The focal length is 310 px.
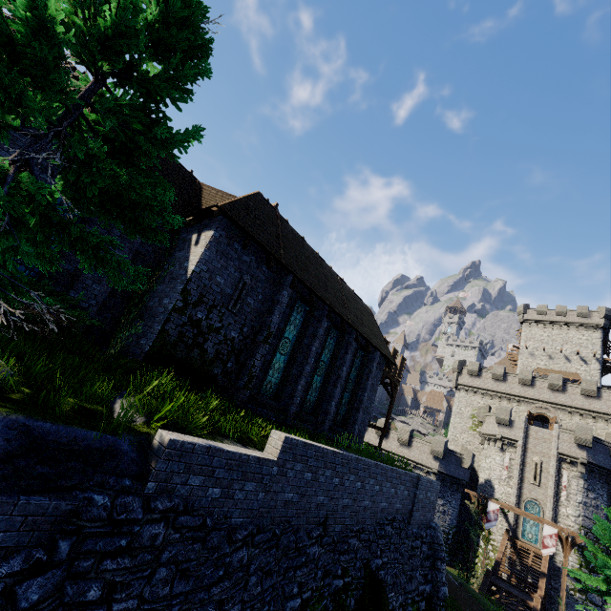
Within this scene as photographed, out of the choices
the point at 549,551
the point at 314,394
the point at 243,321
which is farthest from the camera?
the point at 549,551

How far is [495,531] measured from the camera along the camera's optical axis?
32031 mm

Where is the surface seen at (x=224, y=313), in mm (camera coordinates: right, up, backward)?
(-3055, -307, -11570)

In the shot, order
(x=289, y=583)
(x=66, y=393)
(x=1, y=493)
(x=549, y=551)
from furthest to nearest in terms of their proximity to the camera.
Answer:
(x=549, y=551), (x=289, y=583), (x=66, y=393), (x=1, y=493)

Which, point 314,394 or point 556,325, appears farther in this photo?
point 556,325

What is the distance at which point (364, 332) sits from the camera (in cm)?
1830

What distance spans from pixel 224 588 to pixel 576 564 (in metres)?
38.6

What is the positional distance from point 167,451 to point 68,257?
28.1 feet

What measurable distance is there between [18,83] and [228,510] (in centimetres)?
778

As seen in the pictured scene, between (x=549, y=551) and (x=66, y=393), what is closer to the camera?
(x=66, y=393)

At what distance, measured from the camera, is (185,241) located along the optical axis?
12.3m

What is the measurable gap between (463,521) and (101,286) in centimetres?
4337

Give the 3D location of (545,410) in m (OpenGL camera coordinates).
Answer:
(29.13, -12.68, -37.06)

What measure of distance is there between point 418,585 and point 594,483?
29.5 metres

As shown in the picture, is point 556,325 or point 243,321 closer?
point 243,321

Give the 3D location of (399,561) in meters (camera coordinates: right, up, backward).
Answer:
(3.86, -10.52, -12.54)

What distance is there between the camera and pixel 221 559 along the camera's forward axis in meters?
6.34

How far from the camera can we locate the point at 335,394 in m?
16.3

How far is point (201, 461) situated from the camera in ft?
19.9

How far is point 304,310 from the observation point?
585 inches

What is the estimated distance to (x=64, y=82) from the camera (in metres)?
4.07

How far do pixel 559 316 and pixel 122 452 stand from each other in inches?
2471

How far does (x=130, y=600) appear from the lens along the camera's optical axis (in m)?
4.91
